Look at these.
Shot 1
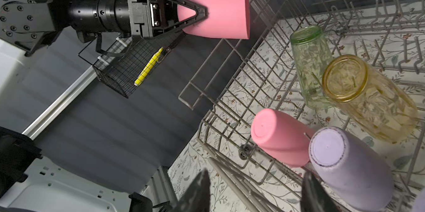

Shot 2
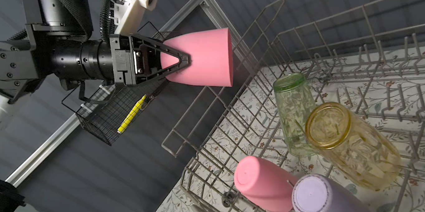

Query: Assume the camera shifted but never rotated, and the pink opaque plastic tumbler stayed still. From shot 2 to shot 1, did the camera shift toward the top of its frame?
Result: No.
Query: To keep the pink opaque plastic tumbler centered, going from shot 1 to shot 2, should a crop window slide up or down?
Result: Down.
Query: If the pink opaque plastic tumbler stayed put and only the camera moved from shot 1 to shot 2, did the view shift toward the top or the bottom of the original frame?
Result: The top.
